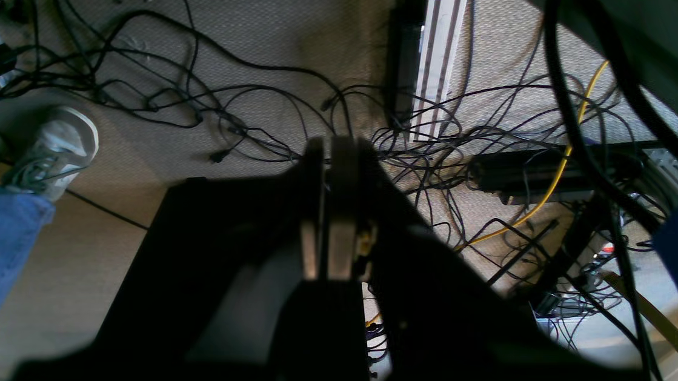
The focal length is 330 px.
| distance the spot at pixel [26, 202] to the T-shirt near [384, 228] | not in this picture |
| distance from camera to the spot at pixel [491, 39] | 551 millimetres |
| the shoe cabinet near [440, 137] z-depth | not in frame |
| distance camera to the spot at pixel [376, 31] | 552 millimetres |
